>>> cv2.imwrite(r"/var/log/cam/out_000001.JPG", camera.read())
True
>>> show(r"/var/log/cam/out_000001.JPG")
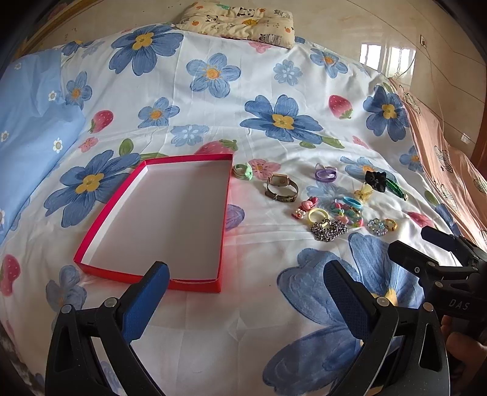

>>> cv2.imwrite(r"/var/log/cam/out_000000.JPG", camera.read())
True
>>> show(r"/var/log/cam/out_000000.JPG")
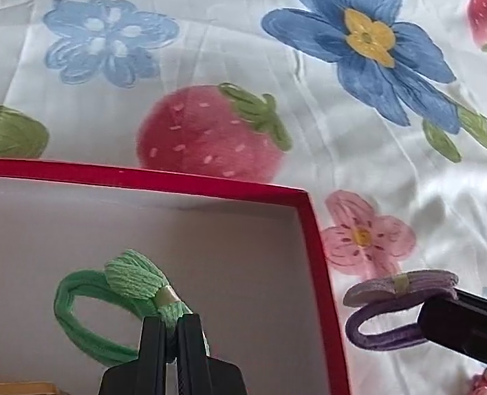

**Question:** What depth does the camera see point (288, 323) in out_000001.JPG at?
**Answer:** 6.0 inches.

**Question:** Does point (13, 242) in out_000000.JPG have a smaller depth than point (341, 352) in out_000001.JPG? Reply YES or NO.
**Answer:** NO.

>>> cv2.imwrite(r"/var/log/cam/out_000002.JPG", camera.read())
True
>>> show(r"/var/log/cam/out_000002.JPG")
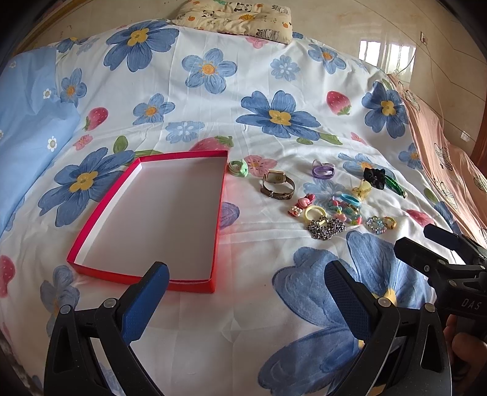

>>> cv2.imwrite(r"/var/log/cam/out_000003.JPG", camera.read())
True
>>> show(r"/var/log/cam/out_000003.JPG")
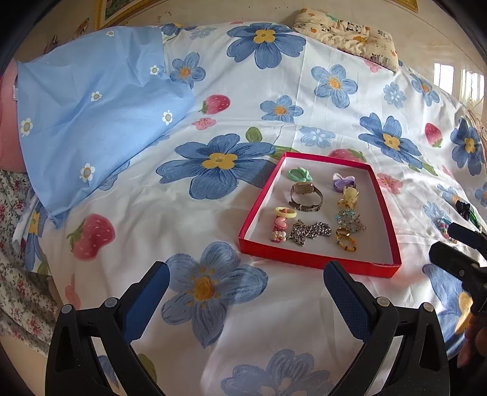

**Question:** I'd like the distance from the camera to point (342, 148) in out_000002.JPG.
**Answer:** 19.7 inches.

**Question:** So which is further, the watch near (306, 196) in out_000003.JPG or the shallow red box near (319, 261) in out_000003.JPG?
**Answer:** The watch.

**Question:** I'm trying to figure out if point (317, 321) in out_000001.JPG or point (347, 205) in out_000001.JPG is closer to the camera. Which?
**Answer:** Point (317, 321) in out_000001.JPG.

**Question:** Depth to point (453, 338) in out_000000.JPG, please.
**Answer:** 5.8 inches.

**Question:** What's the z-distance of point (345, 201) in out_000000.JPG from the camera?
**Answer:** 12.1 inches.

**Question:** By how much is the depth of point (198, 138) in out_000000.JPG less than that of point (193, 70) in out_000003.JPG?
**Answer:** 10.7 inches.

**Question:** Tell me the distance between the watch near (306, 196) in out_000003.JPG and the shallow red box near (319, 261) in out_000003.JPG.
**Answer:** 6.2 inches.

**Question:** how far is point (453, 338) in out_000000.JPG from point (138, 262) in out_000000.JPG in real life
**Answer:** 4.9 inches.

